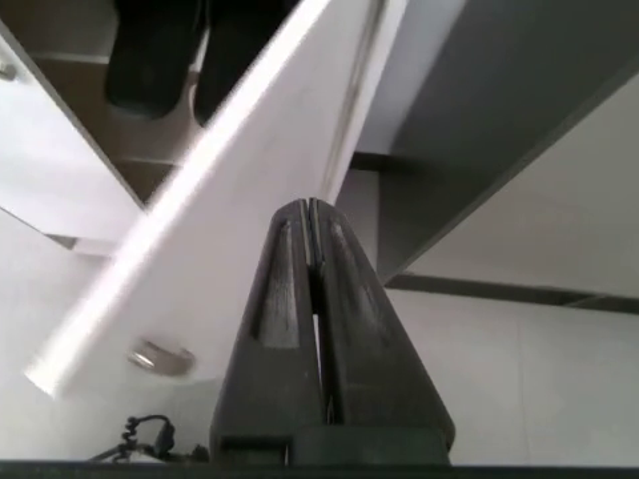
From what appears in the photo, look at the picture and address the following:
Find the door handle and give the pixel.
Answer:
[163, 355]

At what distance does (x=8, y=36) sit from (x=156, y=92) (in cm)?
13.1

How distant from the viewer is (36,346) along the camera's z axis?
3.057 feet

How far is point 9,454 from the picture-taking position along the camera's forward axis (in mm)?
880

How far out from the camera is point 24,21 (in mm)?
465

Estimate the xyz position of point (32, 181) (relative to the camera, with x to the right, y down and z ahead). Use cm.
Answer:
(-44.2, -8.9, 62.5)

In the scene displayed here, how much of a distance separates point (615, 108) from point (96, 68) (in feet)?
1.647

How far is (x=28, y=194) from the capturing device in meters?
0.688

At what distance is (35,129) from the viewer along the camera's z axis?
0.468 meters

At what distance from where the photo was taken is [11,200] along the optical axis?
2.359ft

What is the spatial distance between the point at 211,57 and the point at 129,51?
0.088 meters

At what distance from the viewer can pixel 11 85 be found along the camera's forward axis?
38.8cm

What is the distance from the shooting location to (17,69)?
0.366 metres

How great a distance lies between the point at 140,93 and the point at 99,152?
0.139 m

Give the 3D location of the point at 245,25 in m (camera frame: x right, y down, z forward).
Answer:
(-0.076, -0.217, 0.434)
